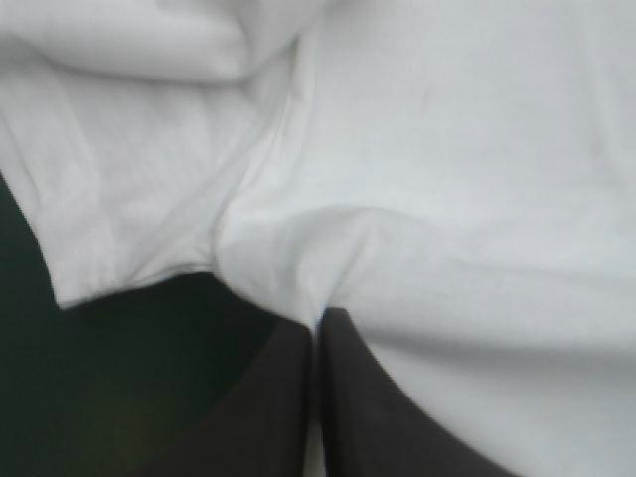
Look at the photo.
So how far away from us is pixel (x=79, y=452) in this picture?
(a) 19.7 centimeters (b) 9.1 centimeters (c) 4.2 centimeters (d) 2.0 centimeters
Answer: (a) 19.7 centimeters
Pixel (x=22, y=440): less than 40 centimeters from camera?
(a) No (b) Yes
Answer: (b) Yes
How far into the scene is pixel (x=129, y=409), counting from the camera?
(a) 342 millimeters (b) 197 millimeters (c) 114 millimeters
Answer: (b) 197 millimeters
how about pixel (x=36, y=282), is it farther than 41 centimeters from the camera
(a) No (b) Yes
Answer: (a) No
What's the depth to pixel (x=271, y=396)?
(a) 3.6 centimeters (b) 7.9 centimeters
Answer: (b) 7.9 centimeters
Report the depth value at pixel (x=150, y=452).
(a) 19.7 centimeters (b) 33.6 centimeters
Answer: (a) 19.7 centimeters
